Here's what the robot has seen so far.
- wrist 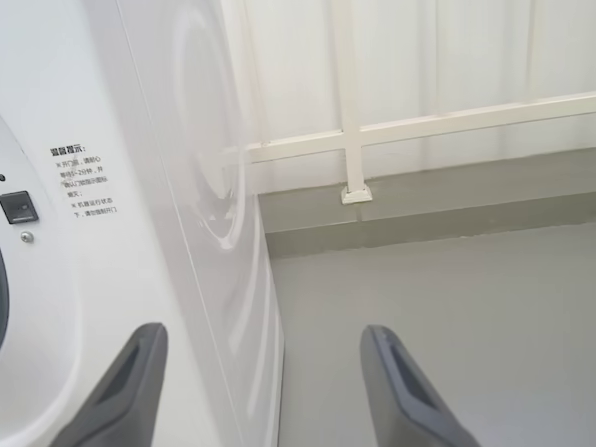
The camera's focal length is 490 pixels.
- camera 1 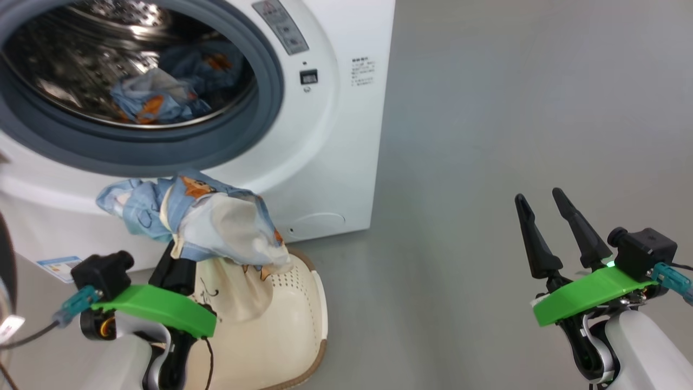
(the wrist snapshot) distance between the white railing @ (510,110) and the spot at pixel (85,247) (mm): 1136
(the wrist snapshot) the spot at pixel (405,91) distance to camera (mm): 1270
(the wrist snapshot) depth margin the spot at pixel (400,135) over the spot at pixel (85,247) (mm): 935
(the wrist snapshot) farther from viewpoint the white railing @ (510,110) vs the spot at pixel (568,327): white railing @ (510,110)
